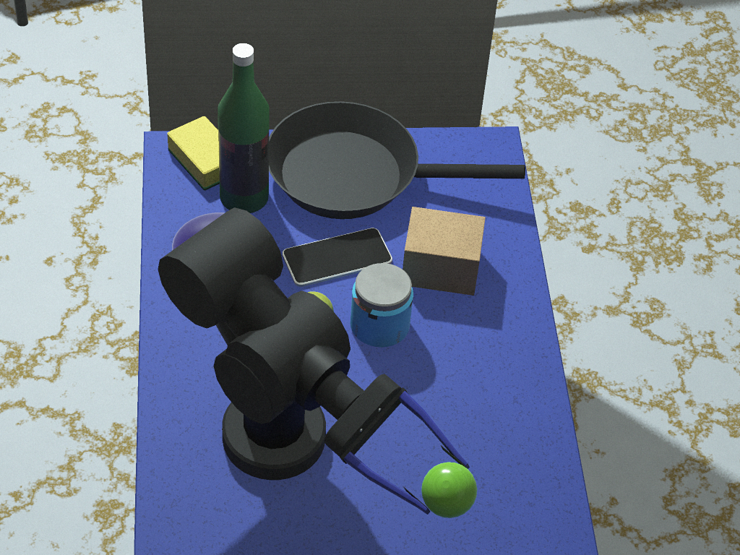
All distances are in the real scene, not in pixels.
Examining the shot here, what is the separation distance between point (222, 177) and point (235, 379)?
486 millimetres

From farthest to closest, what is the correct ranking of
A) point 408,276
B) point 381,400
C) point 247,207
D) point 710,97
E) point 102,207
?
point 710,97
point 102,207
point 247,207
point 408,276
point 381,400

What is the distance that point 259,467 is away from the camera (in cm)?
218.9

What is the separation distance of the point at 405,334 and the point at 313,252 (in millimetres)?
206

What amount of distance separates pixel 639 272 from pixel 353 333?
4.830ft

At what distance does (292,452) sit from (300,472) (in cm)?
3.4

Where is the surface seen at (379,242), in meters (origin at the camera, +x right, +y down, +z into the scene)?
(0.015, -0.053, 2.492)

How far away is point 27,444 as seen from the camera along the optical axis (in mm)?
3313

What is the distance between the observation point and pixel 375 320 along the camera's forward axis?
2.32m

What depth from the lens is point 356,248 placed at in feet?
8.14

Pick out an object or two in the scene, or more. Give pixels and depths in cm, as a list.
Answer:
- sponge (197,151): 255.3 cm
- box (444,250): 239.2 cm

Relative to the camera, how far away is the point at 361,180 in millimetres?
2581

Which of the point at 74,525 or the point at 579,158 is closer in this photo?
the point at 74,525

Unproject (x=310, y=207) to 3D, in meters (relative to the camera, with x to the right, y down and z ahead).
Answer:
(-0.091, -0.108, 2.499)

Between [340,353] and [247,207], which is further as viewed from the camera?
[247,207]

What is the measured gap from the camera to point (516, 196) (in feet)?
8.47

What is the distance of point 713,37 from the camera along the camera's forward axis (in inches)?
167.05

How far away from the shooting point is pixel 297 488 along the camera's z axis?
7.237 feet
